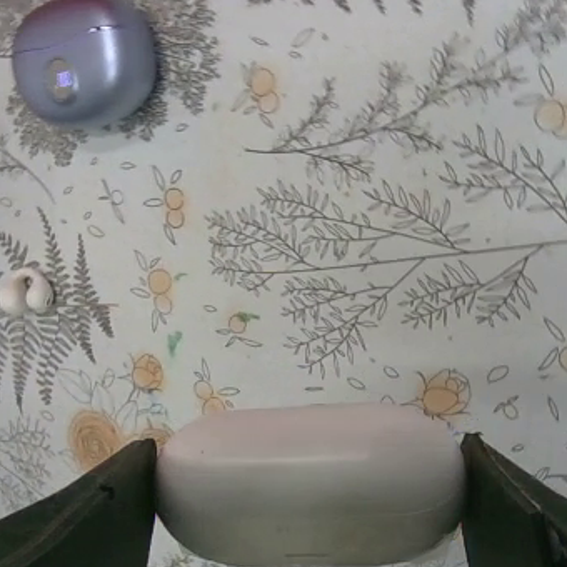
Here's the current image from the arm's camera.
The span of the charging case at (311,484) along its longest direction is 6.1 cm.
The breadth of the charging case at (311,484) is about 3.2 cm.
